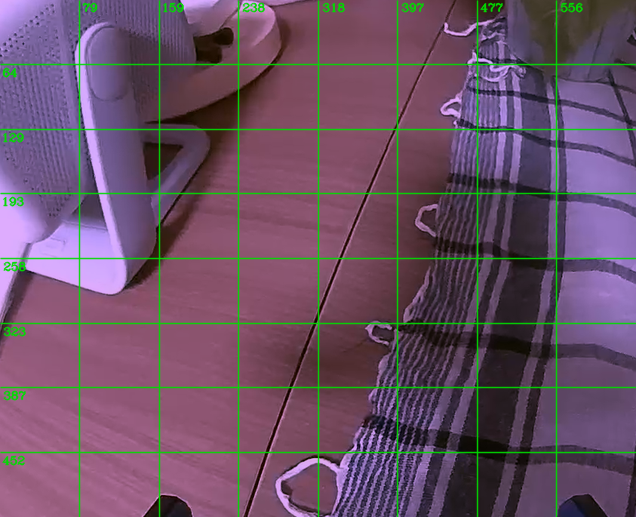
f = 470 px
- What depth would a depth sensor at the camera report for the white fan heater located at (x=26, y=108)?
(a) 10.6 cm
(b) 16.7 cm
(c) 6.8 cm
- (b) 16.7 cm
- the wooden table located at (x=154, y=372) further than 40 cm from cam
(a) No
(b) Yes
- (a) No
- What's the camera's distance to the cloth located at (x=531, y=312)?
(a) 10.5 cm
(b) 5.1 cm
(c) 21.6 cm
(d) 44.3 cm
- (c) 21.6 cm
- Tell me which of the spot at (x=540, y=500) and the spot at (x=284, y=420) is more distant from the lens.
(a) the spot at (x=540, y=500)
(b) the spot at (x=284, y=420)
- (b) the spot at (x=284, y=420)
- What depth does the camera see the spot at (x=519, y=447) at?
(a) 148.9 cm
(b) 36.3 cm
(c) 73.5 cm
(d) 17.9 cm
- (d) 17.9 cm
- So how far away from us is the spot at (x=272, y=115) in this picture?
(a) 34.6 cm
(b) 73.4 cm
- (a) 34.6 cm
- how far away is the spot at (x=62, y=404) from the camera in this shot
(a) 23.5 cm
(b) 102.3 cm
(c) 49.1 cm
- (a) 23.5 cm
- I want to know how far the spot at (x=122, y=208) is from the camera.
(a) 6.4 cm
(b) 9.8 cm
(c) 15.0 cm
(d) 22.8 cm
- (d) 22.8 cm
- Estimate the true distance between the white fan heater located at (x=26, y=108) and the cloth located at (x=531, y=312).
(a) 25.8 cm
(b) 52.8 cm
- (a) 25.8 cm
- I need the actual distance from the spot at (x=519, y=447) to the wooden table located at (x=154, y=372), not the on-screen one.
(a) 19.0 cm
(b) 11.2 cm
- (a) 19.0 cm
